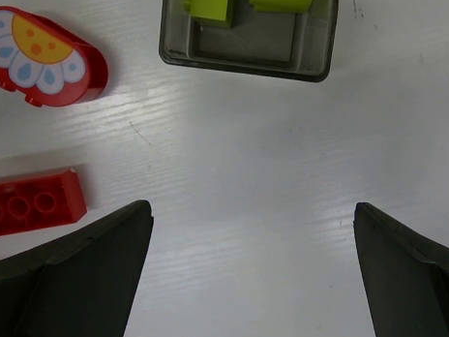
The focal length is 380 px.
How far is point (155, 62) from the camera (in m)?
0.23
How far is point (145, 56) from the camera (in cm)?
23.4
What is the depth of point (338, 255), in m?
0.27
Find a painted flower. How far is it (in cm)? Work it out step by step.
Location: (37, 58)
Edge pixels: (14, 81), (45, 30)
Size in the image = √((45 - 14)² + (81 - 30)²) = 60 px
Real size ≈ 3.2 cm
Distance = focal length × real size / size in the image = 380 × 3.2 / 60 = 20.3 cm
